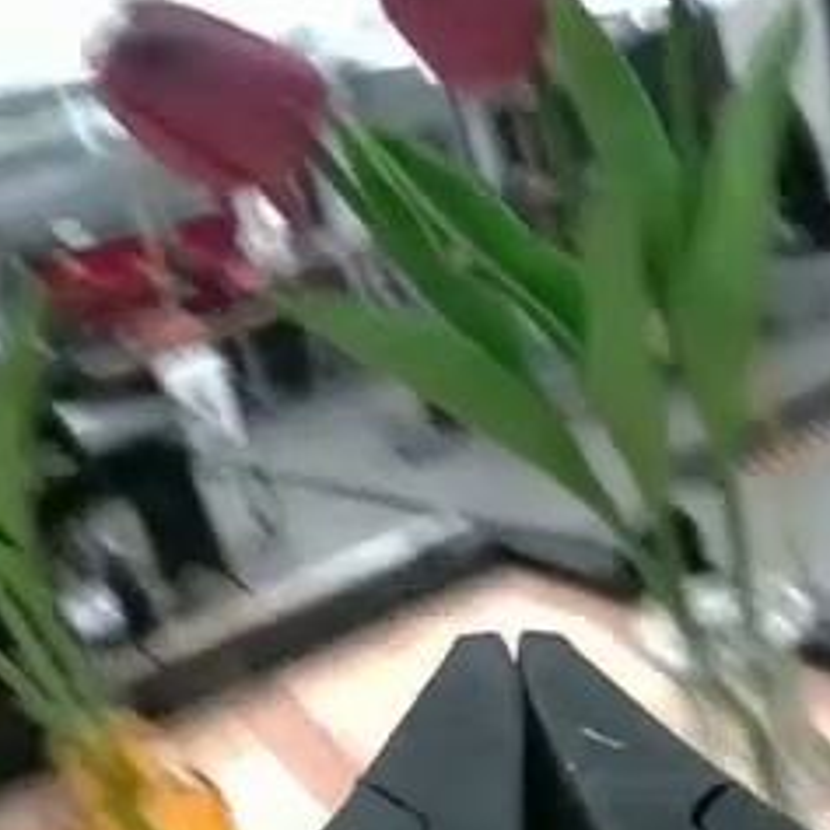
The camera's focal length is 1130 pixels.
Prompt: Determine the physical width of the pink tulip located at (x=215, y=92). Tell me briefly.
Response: I'd say 3.0 cm.

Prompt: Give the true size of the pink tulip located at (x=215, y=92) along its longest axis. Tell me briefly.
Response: Maybe 4.3 cm.

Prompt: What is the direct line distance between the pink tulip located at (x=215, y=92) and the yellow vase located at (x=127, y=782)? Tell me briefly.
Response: approx 24.6 cm

